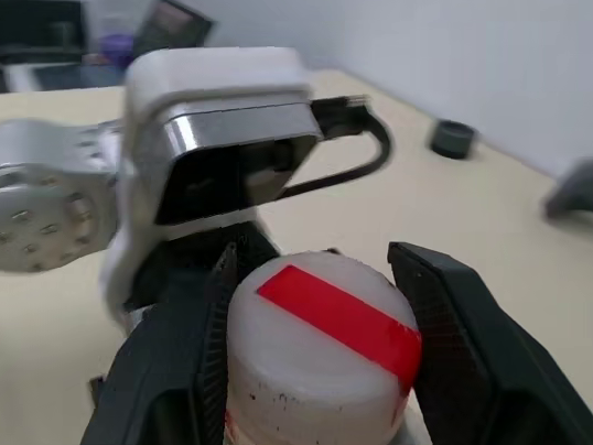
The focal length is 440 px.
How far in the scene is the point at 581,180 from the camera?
1.582 feet

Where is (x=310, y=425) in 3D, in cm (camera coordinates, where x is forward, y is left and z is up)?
(7.6, -0.2, -3.6)

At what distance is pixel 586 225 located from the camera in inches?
20.63

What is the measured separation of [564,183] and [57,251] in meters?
0.52

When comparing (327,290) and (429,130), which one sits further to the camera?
(429,130)

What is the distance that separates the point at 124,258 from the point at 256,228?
0.05m

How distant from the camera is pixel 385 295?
8.8cm

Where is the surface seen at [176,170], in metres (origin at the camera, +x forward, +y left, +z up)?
(0.103, 0.029, 0.013)

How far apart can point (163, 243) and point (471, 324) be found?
0.12 m

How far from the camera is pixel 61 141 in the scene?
172mm

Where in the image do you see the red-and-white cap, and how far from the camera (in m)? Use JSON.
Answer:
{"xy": [317, 365], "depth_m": 0.077}

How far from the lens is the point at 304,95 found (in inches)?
4.71

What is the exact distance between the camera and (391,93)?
2.654 ft

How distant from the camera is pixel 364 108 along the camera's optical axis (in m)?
0.15

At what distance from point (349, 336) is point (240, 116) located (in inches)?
2.34

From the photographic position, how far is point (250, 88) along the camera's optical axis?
0.360 ft

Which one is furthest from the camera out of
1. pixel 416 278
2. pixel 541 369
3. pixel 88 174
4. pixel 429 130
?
pixel 429 130

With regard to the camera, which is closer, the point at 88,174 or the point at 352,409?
the point at 352,409
